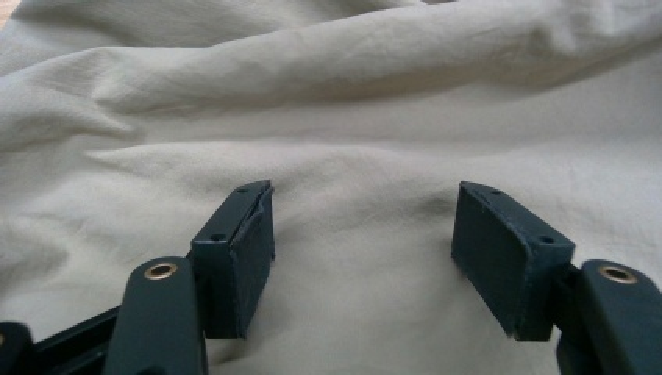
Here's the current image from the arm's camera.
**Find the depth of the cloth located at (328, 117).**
5.6 inches, roughly.

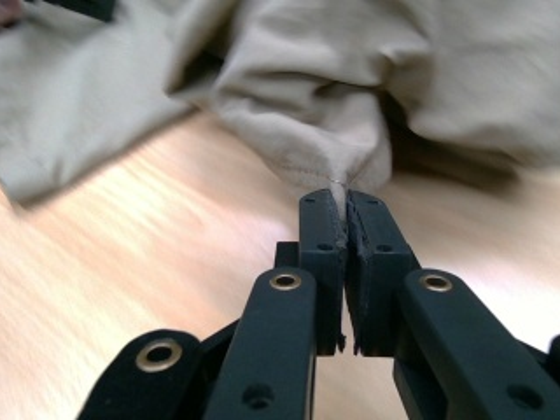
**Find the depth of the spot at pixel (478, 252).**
6.4 inches, roughly.

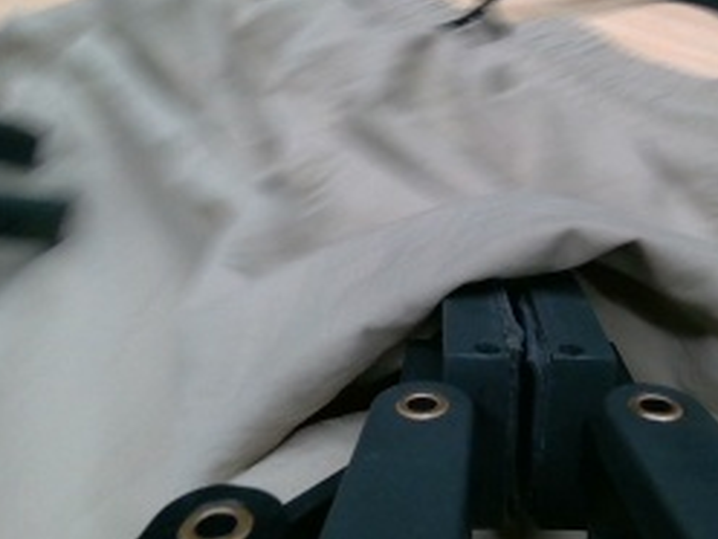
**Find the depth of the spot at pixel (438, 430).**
2.7 inches, roughly.

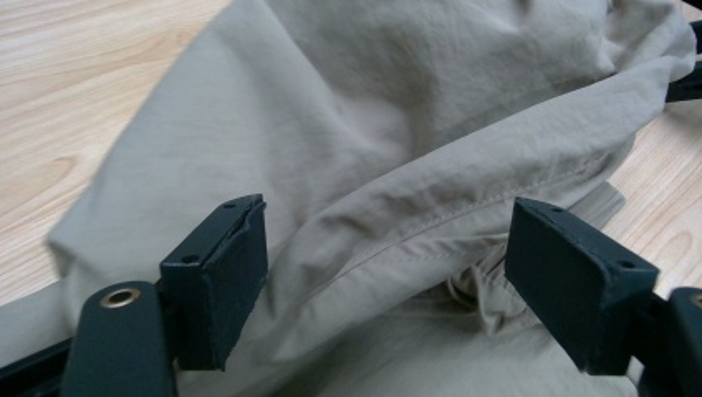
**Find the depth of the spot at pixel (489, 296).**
5.8 inches, roughly.

